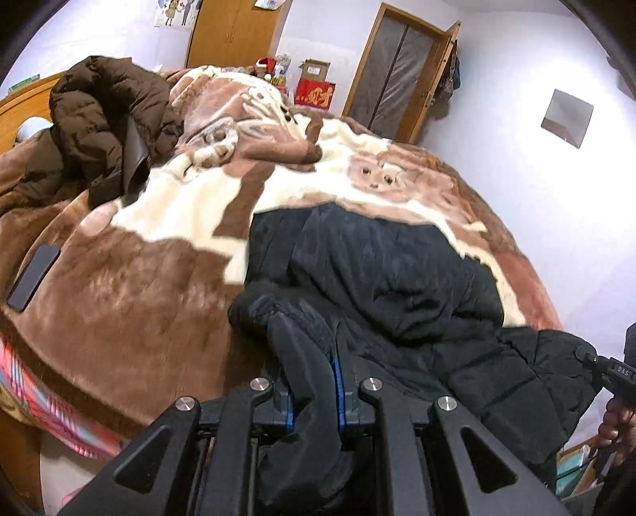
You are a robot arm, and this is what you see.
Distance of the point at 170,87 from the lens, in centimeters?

around 56.6 centimeters

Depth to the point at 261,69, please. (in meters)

around 1.509 meters

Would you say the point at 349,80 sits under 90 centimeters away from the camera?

no

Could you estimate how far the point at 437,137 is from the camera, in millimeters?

around 2172 millimeters

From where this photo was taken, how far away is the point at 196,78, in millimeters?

around 565 millimeters

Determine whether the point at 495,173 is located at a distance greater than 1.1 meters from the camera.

yes

